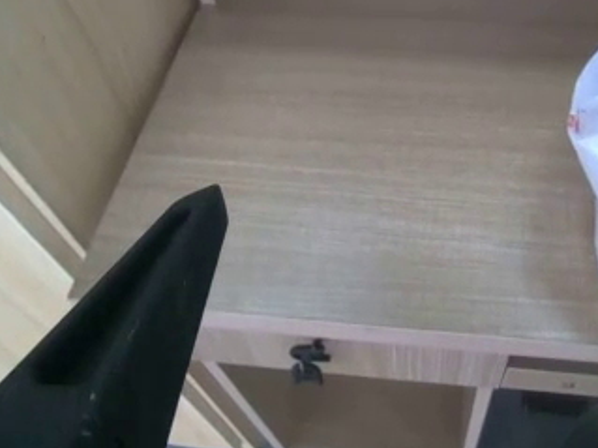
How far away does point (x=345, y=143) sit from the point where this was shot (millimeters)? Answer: 514 millimeters
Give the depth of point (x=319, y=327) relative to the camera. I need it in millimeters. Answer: 431 millimeters
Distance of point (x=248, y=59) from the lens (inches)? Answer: 23.0 inches
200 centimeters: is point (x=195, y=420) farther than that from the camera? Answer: no
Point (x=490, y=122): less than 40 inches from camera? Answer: yes
